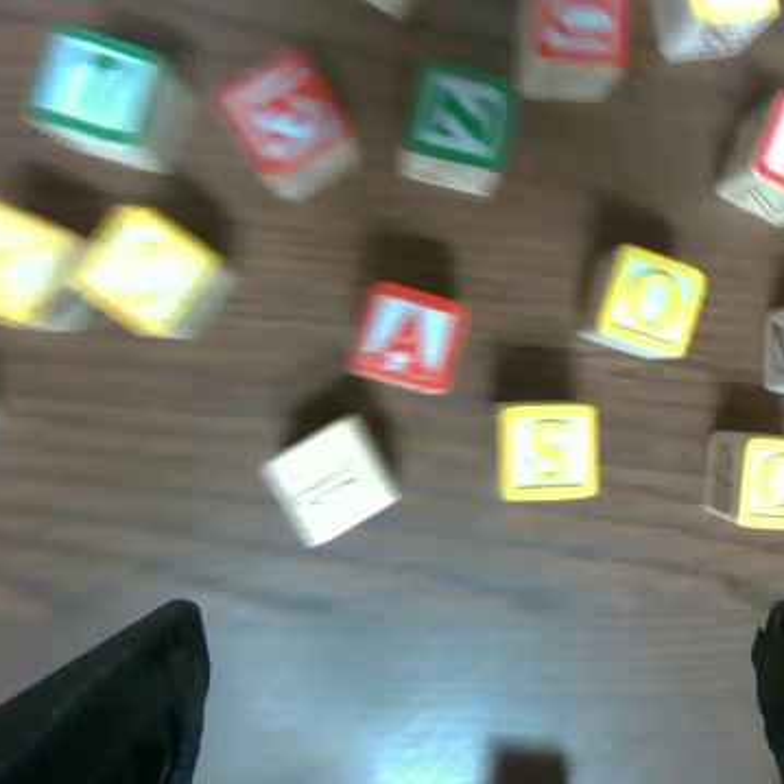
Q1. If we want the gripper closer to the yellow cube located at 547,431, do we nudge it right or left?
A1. Right.

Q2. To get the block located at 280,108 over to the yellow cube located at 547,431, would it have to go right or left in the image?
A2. Right.

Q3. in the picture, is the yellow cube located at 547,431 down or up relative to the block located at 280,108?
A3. Down.

